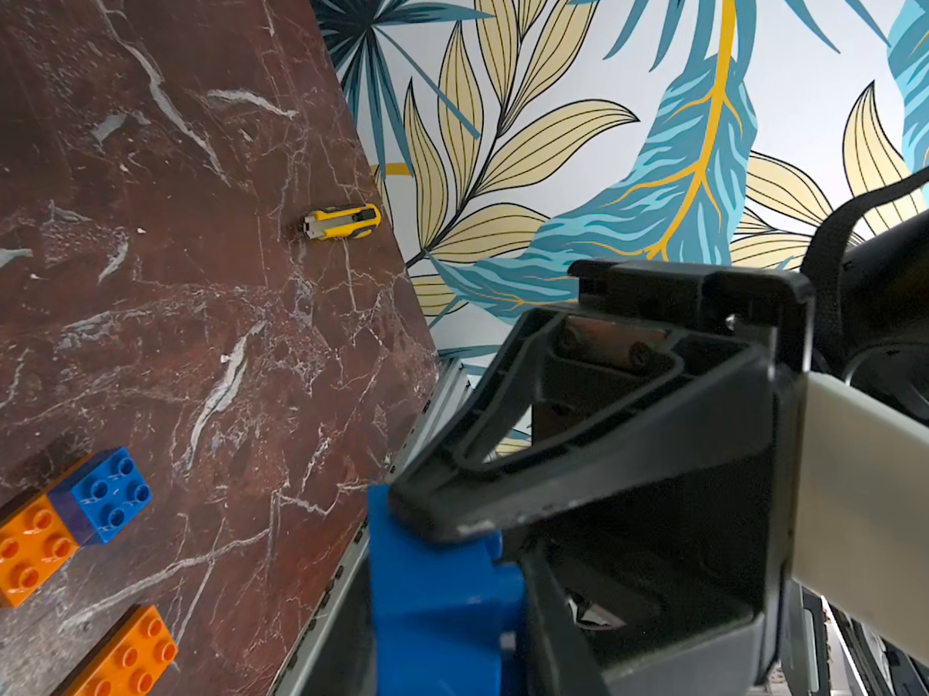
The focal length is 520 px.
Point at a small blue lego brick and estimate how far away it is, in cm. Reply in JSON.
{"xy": [99, 495], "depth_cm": 25.4}
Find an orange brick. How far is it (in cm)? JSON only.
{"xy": [28, 547], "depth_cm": 23.9}
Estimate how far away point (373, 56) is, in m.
0.698
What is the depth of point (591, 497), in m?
0.095
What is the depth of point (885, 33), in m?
0.538
